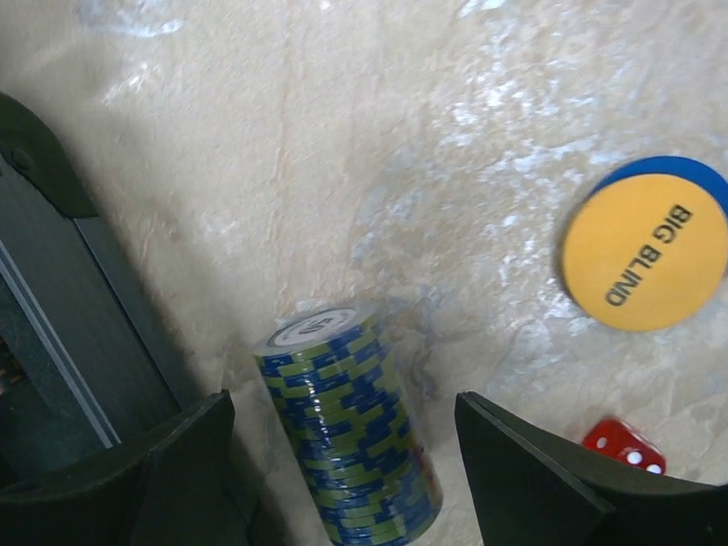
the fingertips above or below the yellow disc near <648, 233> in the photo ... below
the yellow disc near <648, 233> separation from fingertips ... 0.104 m
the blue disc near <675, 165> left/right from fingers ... right: 0.099 m
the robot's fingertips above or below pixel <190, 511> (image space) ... above
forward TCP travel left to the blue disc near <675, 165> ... 0.045 m
